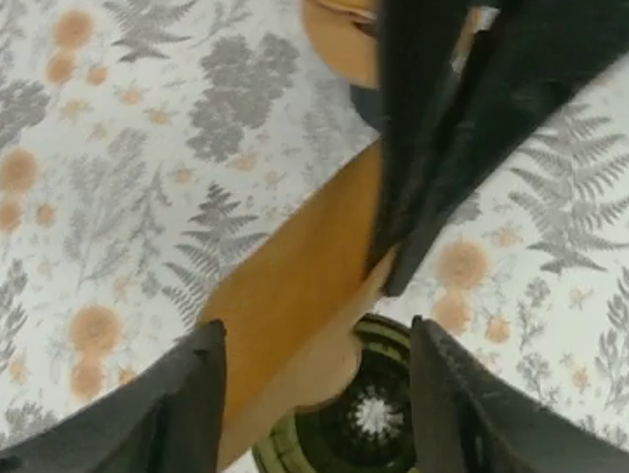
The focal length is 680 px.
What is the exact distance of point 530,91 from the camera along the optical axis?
125mm

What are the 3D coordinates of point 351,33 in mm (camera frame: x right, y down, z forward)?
(24, -131, 444)

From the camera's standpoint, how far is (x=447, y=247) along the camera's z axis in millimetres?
549

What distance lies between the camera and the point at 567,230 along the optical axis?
0.534 metres

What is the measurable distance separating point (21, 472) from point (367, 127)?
20.92 inches

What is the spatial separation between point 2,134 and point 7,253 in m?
0.115

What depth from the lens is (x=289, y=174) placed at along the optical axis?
0.586 metres

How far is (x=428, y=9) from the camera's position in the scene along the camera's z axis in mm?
115

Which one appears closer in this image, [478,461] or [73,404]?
[478,461]

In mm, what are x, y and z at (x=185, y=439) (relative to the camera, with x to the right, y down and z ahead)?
(-20, 31, 104)

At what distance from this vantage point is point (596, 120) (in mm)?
548

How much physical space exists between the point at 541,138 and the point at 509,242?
0.091 m

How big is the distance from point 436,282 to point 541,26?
0.442m

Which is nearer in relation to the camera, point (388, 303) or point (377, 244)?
point (377, 244)

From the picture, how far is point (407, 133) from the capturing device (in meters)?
0.140

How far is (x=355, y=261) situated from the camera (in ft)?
0.595

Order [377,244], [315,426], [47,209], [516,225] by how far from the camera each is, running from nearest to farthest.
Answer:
[377,244] < [315,426] < [516,225] < [47,209]

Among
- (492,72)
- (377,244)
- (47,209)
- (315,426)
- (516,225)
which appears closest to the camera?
(492,72)

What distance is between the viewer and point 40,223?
619 mm

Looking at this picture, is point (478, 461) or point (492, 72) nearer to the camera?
point (478, 461)

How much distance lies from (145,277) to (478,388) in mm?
519

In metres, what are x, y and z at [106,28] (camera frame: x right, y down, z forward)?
(-0.197, -0.197, 0.650)

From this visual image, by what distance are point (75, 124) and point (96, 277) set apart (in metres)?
0.147
